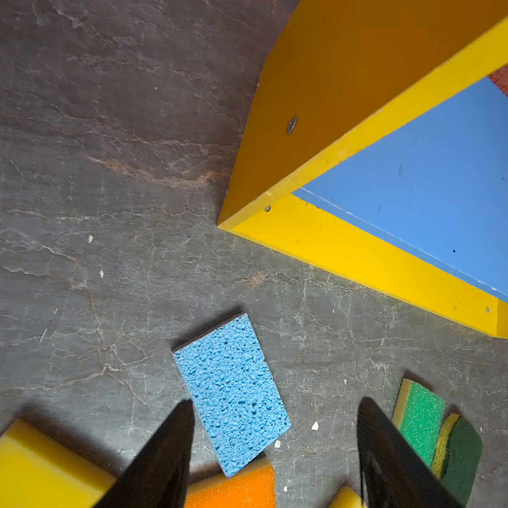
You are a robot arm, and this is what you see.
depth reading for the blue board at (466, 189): 0.253m
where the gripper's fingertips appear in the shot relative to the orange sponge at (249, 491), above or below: above
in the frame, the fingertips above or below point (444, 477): above
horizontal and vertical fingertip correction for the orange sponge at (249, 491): left by 0.022m; down by 0.215m
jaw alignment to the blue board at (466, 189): right by 0.172m; up by 0.021m
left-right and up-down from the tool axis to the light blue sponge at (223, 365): left by 0.046m; down by 0.124m
